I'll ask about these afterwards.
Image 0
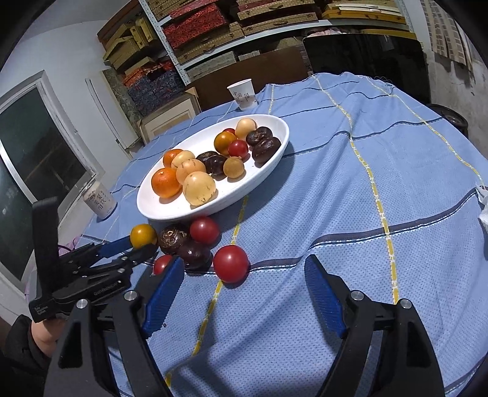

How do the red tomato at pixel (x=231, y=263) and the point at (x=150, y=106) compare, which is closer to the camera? red tomato at pixel (x=231, y=263)
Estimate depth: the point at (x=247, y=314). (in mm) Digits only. 128
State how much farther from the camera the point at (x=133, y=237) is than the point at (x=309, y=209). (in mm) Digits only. 29
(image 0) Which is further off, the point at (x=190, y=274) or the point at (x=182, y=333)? point at (x=190, y=274)
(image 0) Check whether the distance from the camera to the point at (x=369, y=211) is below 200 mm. yes
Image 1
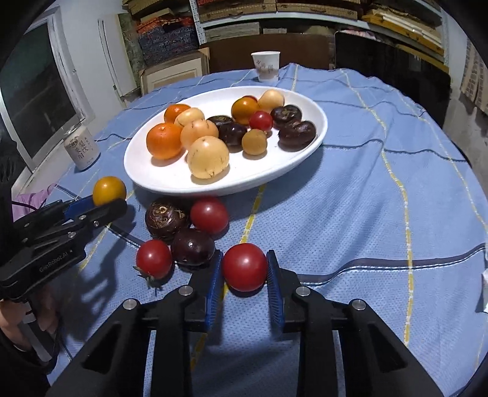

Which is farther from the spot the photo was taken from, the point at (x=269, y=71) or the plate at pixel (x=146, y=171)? point at (x=269, y=71)
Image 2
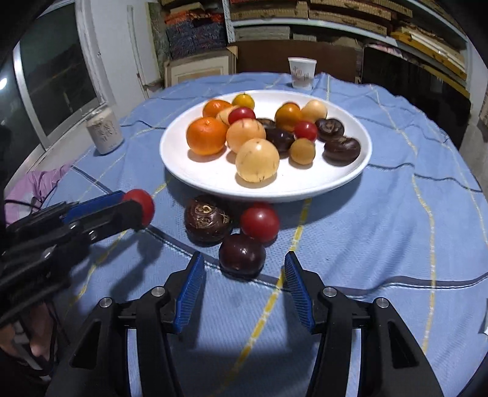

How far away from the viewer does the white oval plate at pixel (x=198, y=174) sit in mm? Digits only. 191
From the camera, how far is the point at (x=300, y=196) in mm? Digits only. 130
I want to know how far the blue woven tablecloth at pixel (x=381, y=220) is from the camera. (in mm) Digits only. 139
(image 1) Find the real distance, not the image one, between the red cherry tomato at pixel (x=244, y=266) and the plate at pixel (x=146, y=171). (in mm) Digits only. 164
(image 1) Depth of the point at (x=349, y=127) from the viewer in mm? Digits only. 225
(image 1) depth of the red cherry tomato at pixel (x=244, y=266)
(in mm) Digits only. 108
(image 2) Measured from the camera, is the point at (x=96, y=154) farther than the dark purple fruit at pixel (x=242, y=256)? yes
